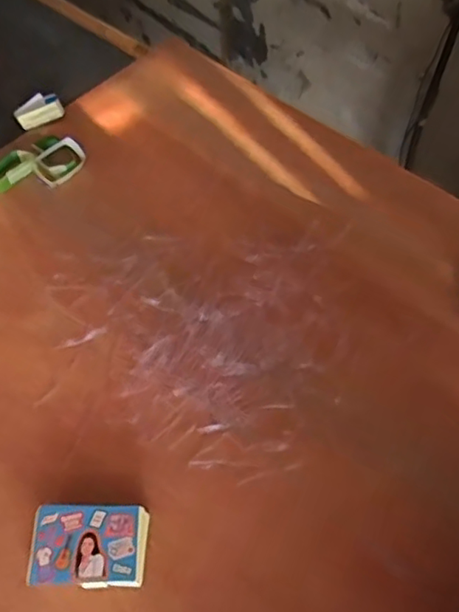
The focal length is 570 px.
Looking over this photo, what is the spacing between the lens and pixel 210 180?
786mm

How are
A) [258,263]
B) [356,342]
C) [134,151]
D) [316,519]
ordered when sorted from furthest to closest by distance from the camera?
[134,151] → [258,263] → [356,342] → [316,519]

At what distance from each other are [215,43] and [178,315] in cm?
132.7

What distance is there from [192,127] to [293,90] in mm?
838

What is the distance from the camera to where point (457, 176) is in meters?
1.480

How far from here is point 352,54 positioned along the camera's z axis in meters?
1.295

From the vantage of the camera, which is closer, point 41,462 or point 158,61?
point 41,462

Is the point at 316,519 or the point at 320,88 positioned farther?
the point at 320,88

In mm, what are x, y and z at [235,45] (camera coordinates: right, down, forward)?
(18, -748, 1618)

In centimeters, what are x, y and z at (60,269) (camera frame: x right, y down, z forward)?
(-20.8, -4.6, 70.5)

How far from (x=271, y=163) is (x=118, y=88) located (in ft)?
0.973

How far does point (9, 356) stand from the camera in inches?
25.42

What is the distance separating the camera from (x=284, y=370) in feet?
2.044

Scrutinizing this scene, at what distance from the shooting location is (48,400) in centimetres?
61.7

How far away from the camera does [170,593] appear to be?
51.6cm

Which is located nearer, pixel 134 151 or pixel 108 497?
pixel 108 497

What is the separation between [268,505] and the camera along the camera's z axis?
0.551 m

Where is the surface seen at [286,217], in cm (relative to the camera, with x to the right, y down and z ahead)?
(7.4, -11.5, 73.8)

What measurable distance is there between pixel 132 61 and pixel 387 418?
2.364ft

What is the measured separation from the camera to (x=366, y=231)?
728 millimetres

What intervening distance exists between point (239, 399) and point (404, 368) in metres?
0.181

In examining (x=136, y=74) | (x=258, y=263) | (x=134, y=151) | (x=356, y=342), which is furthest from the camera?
(x=136, y=74)
